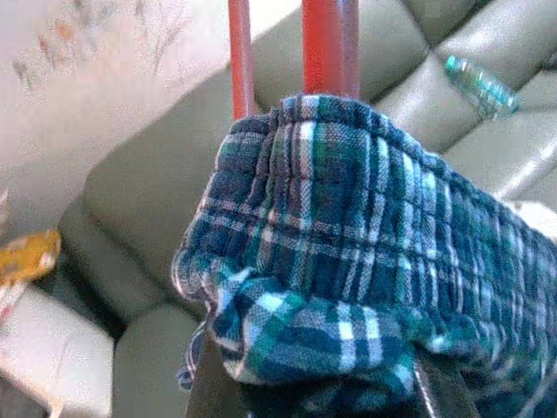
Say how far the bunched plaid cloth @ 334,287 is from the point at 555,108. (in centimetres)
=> 108.2cm
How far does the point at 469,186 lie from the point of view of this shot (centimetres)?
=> 9.1cm
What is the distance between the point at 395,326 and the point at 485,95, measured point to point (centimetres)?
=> 112.0cm
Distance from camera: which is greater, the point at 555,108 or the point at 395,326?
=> the point at 555,108
